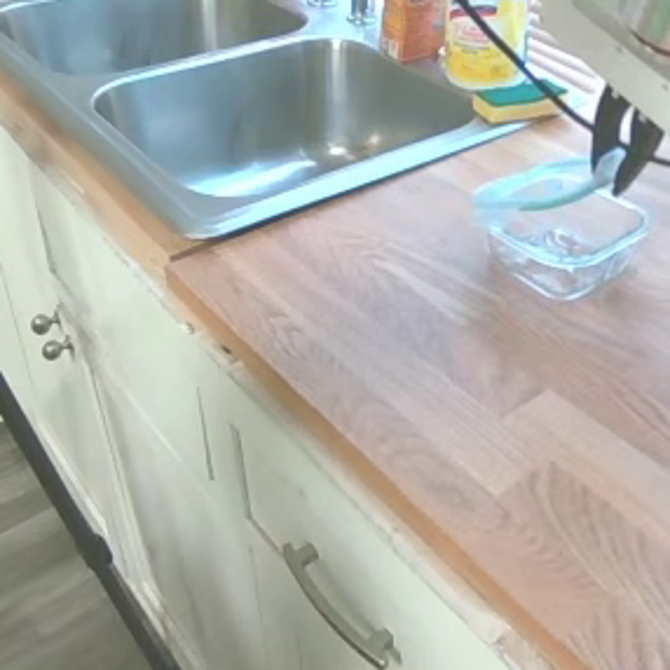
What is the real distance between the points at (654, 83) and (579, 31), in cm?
7.2
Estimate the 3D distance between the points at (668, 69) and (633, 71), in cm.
3.0
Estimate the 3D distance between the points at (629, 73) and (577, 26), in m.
0.05
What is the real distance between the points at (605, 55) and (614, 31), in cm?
2.1
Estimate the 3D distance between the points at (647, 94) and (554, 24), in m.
0.09
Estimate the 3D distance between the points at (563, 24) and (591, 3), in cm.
3.4
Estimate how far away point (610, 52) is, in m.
0.66
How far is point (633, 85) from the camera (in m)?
0.66
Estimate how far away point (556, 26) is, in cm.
69.4
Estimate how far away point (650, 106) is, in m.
0.66
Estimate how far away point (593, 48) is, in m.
0.67
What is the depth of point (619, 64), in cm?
66.0
